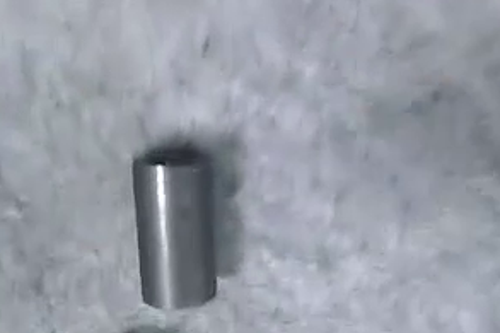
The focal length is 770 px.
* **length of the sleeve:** 1.5 inches
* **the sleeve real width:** 0.7 inches
